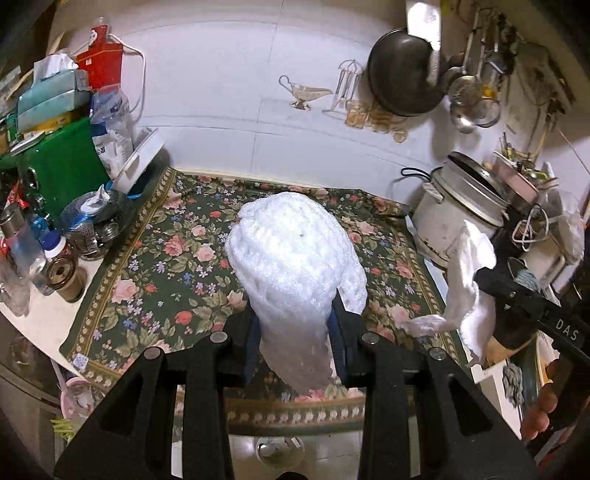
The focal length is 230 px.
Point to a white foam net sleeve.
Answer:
(295, 273)

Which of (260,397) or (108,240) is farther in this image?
(108,240)

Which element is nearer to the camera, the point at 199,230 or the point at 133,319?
the point at 133,319

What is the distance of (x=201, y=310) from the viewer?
1.092 feet

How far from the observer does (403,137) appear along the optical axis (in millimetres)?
536

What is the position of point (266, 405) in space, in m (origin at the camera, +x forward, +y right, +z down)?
(0.244, -0.039, 0.227)

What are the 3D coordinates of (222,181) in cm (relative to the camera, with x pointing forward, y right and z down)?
(59.4, -20.2, -15.7)

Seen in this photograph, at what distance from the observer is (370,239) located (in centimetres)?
57.3

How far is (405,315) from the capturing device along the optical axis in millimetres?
404

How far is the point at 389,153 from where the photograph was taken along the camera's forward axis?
57.2 centimetres

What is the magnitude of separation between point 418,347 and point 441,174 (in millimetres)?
435

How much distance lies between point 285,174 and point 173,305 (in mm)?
441

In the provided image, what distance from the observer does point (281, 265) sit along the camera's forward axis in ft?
0.297

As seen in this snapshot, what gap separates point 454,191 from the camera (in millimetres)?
440

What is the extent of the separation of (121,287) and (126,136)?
349mm

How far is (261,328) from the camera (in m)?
0.096

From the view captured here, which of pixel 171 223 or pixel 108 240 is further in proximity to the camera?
pixel 171 223

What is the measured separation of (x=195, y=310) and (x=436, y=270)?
1.932 ft
